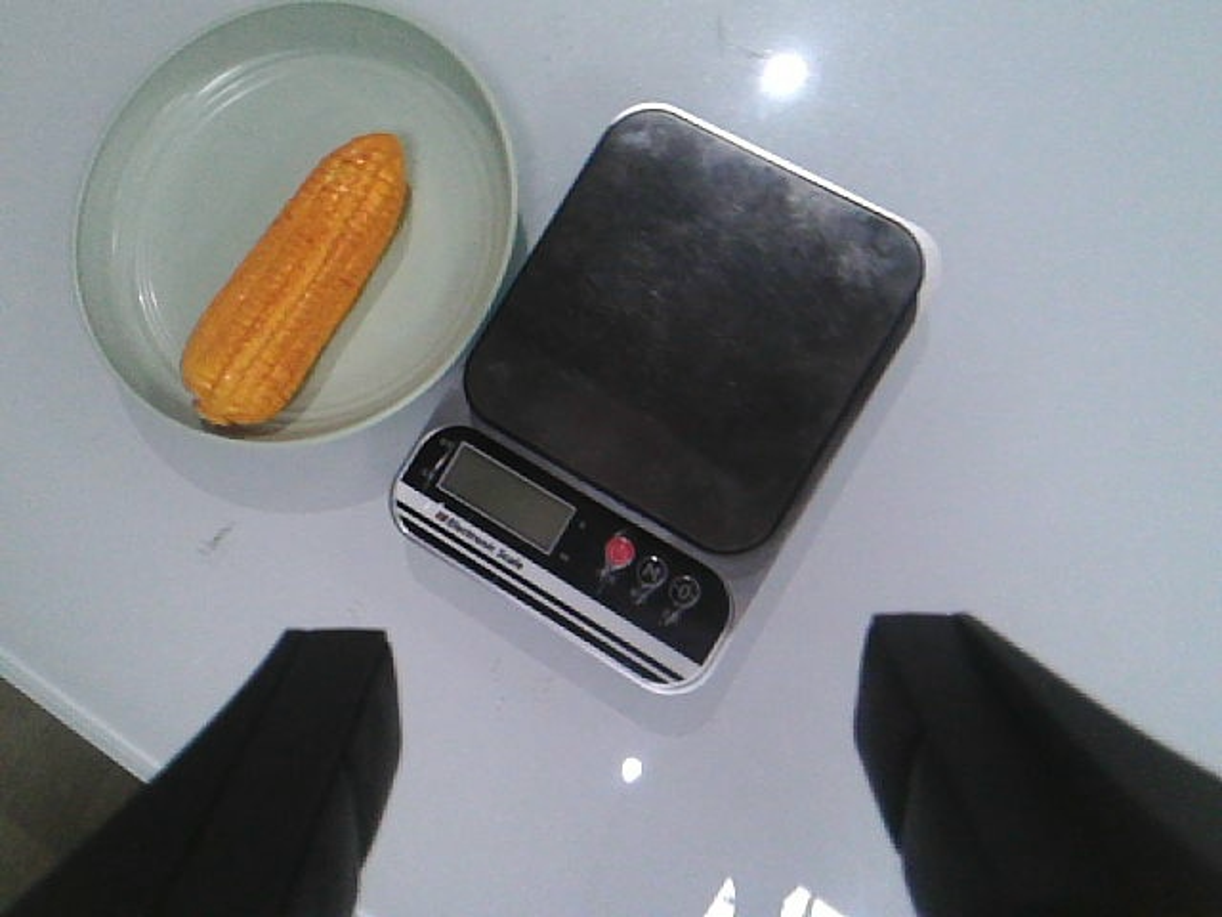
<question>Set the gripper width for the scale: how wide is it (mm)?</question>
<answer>139mm</answer>
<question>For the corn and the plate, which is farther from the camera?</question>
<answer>The plate</answer>
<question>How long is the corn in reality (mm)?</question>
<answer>140mm</answer>
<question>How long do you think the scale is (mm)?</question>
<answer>200mm</answer>
